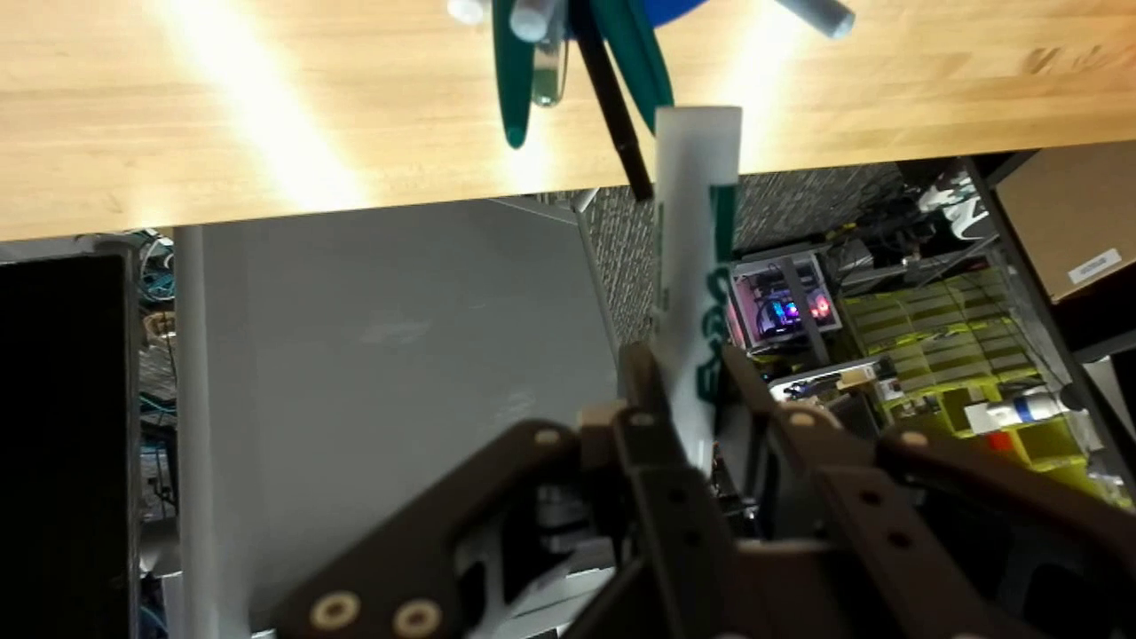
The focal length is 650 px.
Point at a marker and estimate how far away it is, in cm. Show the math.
Position in the image: (699, 130)
Edges: (655, 289), (727, 291)
Size in pixels = √((727 - 655)² + (291 - 289)²) = 72 px
Real size ≈ 1.6 cm
Depth = focal length · real size / size in pixels = 650 · 1.6 / 72 = 14.4 cm
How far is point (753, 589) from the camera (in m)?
0.077
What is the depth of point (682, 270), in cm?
14.6
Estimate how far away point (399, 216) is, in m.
1.424
